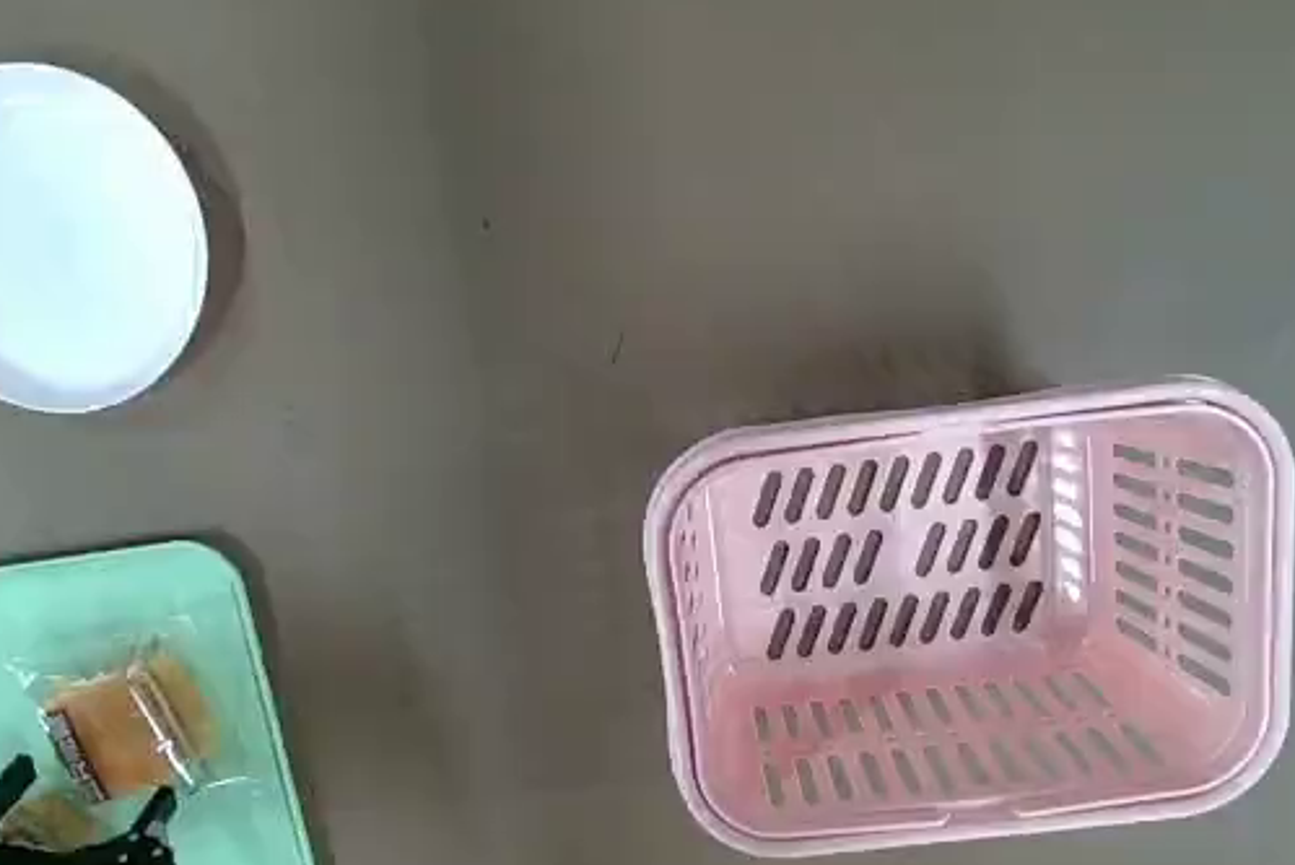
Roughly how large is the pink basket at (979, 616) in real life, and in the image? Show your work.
True size ≈ 27.4 cm
Opposite edges: (661, 652), (1291, 586)
Size in the image = √((1291 − 661)² + (652 − 586)²) = 633 px
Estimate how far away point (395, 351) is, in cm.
57.3
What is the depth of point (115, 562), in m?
0.608
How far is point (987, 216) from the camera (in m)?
0.538
